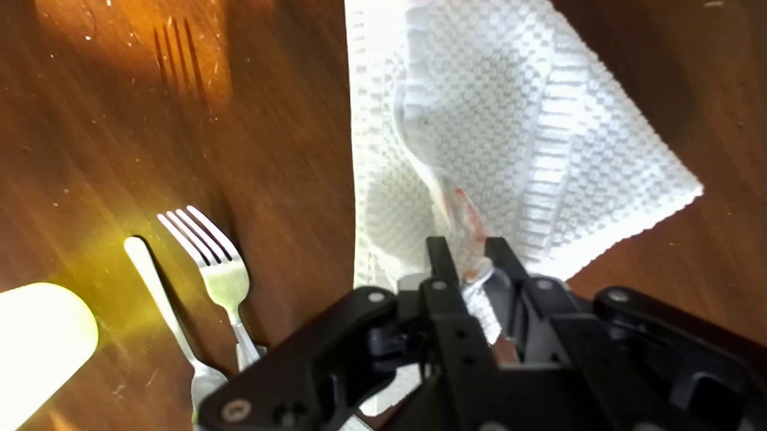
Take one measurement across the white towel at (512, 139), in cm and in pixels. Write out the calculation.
True span ≈ 12.6 cm
Edge pixels: (352, 144), (658, 135)
Apparent span = √((658 - 352)² + (144 - 135)²) = 306 px
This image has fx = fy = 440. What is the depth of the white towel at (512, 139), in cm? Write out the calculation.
Distance from the camera = focal length · true span / apparent span = 440 · 12.6 / 306 = 18.1 cm
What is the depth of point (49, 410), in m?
0.304
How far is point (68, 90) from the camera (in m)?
0.232
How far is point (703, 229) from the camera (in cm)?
20.5
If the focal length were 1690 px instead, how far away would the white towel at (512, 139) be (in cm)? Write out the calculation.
Distance from the camera = focal length · true span / apparent span = 1690 · 12.6 / 306 = 69.6 cm
